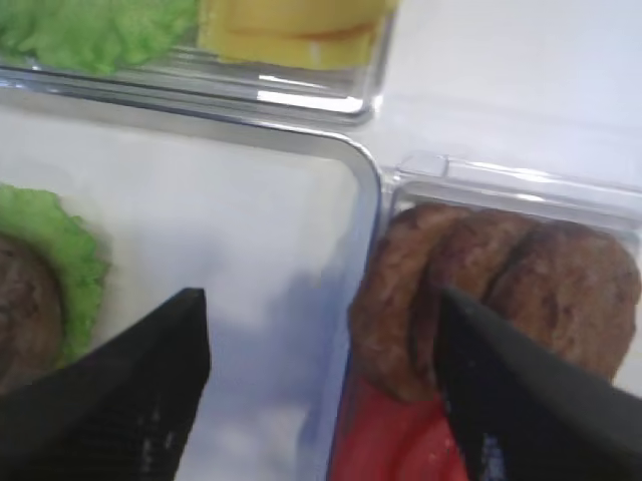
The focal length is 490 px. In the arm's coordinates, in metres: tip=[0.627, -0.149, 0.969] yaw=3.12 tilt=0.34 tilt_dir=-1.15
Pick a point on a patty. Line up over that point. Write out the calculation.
Patty: at (379, 310)
Spot straight below the gripper: (358, 259)
Gap right in the picture ≈ 0.013 m
Gap up in the picture ≈ -0.012 m
Picture right, in the arm's axes = (cos(yaw), sin(yaw)) = (cos(3.12), sin(3.12)) = (-1.000, 0.022)
Picture up, in the arm's axes = (-sin(yaw), cos(yaw)) = (-0.022, -1.000)
Move = gap right · picture right + gap up · picture up = 0.013 · (-1.000, 0.022) + (-0.012) · (-0.022, -1.000) = (-0.013, 0.012) m
Goal = tip + move = (0.627, -0.149) + (-0.013, 0.012) = (0.614, -0.137) m
Distance to move = √((-0.013)² + 0.012²) = 0.018 m
Lined up before the move (within 0.02 m)? 0.018 < 0.02, so yes
